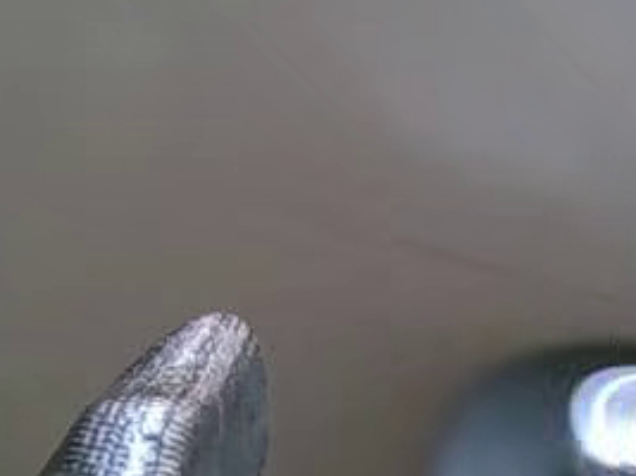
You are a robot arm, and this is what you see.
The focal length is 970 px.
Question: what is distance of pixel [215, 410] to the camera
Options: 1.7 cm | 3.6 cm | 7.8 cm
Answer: 7.8 cm

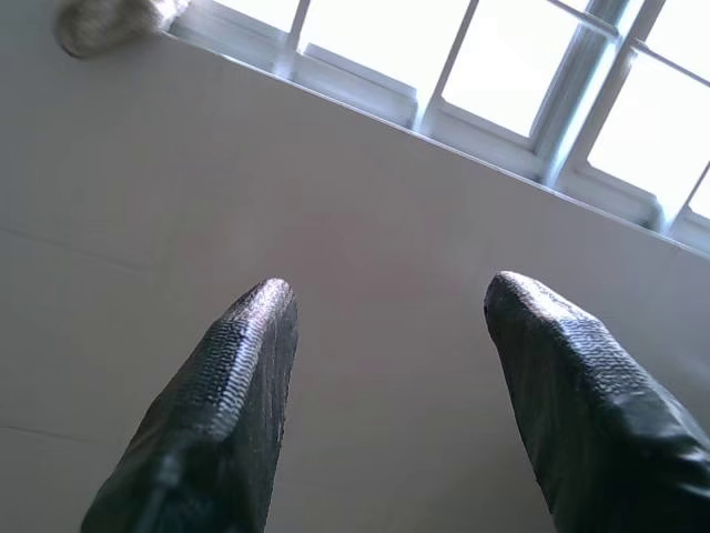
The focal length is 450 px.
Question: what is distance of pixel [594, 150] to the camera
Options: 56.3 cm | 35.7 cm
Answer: 56.3 cm

